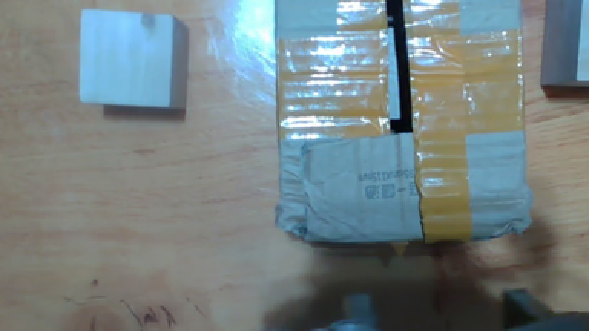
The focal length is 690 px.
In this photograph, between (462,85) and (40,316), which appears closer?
(462,85)

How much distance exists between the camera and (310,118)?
0.31 m

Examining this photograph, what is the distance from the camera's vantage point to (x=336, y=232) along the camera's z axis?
0.31m

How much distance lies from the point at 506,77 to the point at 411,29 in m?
0.05

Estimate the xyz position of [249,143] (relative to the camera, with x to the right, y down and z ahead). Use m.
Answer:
(-0.028, -0.014, 0.428)

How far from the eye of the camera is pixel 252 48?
0.42m

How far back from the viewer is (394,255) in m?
0.43

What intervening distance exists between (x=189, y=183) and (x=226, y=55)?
82 mm

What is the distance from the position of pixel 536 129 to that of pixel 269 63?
16.9cm

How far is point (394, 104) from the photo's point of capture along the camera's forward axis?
0.34m

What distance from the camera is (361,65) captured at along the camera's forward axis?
309 millimetres

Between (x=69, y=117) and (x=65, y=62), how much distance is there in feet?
0.11

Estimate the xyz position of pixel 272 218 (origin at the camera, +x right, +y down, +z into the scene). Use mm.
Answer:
(-14, 33, 431)

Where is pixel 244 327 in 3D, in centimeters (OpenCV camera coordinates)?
(-3.1, 10.0, 43.5)

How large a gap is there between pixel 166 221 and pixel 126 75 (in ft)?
0.33

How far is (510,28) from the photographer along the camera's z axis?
0.31m

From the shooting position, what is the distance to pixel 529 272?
429 mm

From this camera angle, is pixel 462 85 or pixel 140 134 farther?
pixel 140 134

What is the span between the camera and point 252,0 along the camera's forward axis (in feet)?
1.38

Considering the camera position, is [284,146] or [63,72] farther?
[63,72]

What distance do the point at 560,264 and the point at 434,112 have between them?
17.7cm
